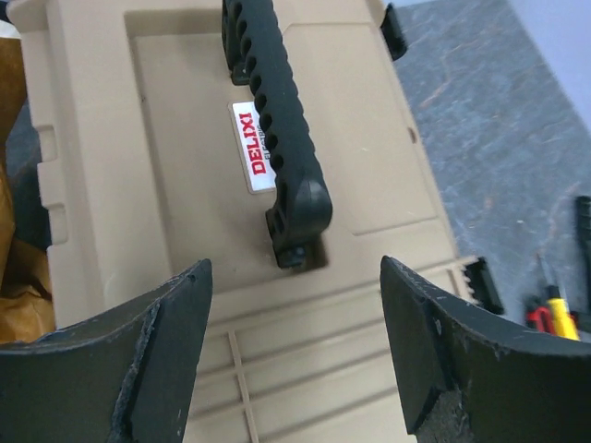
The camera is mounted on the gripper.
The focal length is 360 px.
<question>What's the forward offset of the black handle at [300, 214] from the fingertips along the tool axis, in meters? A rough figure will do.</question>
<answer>0.02 meters</answer>
